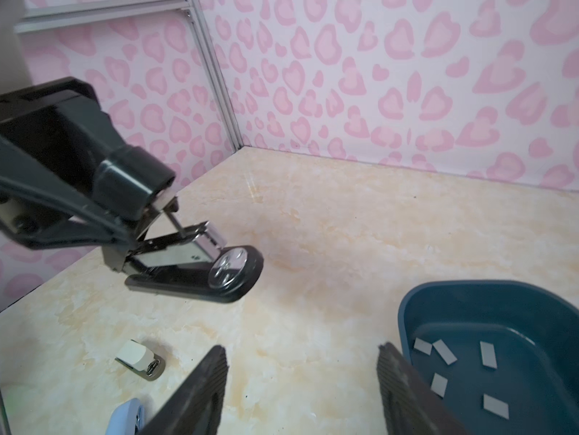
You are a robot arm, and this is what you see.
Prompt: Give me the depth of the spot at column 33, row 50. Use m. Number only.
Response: 0.510

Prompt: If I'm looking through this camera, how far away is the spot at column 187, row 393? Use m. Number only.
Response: 0.070

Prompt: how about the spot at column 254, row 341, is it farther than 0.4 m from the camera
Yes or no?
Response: No.

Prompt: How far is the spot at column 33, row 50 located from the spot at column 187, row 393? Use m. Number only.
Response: 0.743

